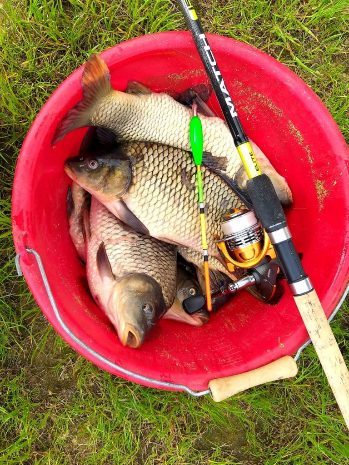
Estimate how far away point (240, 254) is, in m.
0.52
